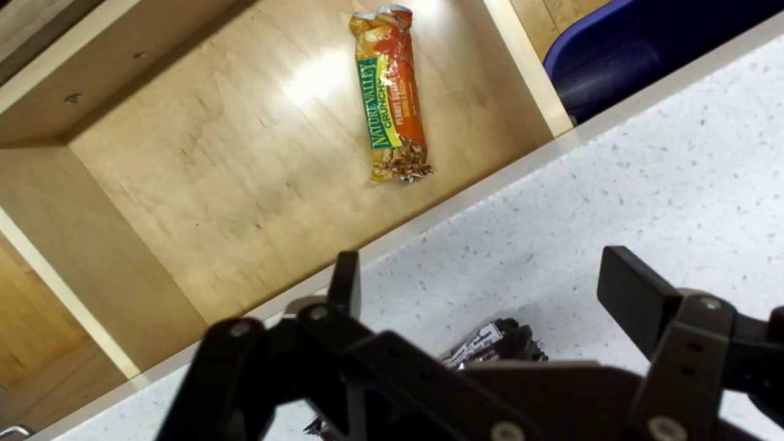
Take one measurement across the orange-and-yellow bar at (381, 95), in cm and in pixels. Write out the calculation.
Actual size ≈ 4.1 cm
Opposite edges: (362, 98), (417, 91)
Apparent size = sqrt((417 - 362)^2 + (98 - 91)^2) = 55 px
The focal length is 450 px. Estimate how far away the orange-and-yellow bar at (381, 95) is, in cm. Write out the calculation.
Distance = focal length * actual size / apparent size = 450 * 4.1 / 55 = 33.5 cm
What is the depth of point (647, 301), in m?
0.129
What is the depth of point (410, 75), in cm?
32.6
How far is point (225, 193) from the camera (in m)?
0.389
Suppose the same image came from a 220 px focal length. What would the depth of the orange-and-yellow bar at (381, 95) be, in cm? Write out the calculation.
Distance = focal length * actual size / apparent size = 220 * 4.1 / 55 = 16.4 cm
